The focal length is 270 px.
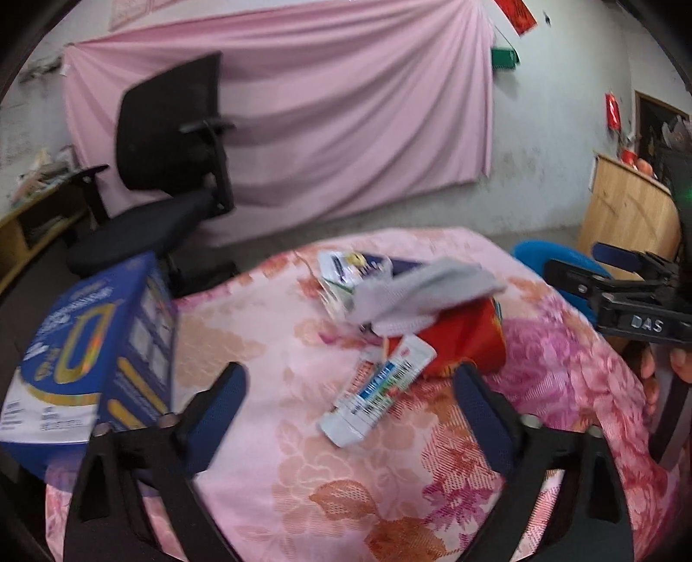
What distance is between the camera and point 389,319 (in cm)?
16.8

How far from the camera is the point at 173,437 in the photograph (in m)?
0.056

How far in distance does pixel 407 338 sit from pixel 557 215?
2252 millimetres

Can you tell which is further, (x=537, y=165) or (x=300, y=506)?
(x=537, y=165)

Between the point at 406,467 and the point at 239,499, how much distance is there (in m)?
0.093

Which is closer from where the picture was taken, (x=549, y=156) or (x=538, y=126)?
(x=538, y=126)

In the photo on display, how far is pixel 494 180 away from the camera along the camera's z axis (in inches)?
49.57

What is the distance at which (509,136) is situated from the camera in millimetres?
1112

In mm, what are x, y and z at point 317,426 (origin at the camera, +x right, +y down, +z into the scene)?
(-17, 79, 140)

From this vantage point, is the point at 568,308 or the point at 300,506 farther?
the point at 568,308

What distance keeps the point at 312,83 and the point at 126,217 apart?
0.780 meters

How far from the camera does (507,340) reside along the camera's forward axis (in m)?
0.188

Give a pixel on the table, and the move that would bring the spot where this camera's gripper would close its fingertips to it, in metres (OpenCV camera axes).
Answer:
(242, 488), offset (-0.057, 0.074, -0.023)

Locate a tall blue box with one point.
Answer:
(87, 346)

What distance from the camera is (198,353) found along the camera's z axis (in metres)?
0.190

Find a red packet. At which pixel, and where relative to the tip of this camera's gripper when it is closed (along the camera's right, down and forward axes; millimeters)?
(467, 341), offset (74, -4, 19)

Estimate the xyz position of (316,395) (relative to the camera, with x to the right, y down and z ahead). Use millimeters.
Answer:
(-20, 67, 160)

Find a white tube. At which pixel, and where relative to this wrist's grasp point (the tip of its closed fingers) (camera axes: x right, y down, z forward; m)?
(378, 389), offset (0.018, 0.022, 0.015)

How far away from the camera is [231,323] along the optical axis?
0.715 ft

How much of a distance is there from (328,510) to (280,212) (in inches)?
40.36

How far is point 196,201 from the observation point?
21.92 inches

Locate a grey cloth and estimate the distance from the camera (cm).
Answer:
(415, 298), 15.6 cm
